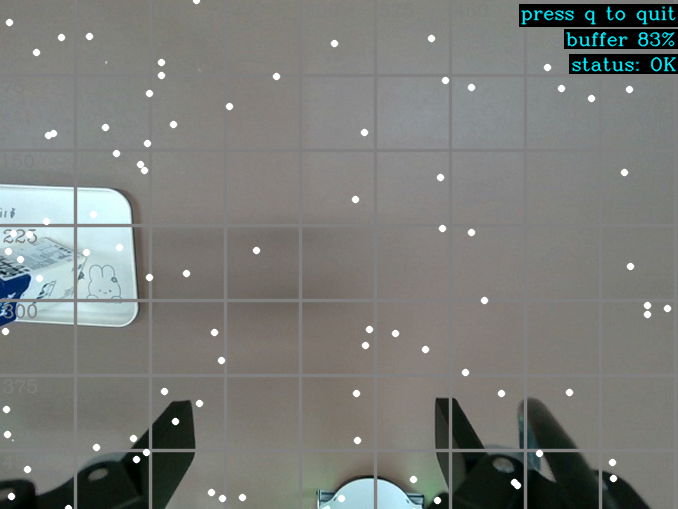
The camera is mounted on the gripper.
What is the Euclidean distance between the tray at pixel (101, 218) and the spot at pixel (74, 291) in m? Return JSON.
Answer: {"answer_m": 0.132}
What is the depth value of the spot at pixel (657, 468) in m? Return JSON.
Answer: {"answer_m": 0.675}
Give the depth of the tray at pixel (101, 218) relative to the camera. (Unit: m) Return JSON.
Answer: {"answer_m": 0.625}
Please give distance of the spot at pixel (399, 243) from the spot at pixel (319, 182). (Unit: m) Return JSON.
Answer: {"answer_m": 0.149}
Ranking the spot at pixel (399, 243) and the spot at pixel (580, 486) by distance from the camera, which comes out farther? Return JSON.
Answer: {"answer": "spot at pixel (399, 243)"}
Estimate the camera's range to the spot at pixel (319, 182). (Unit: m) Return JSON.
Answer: {"answer_m": 0.601}
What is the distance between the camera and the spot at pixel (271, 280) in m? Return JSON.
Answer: {"answer_m": 0.638}
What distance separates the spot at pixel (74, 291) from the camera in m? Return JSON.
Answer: {"answer_m": 0.655}
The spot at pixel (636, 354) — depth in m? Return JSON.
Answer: {"answer_m": 0.633}
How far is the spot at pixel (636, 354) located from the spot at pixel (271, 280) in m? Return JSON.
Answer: {"answer_m": 0.580}
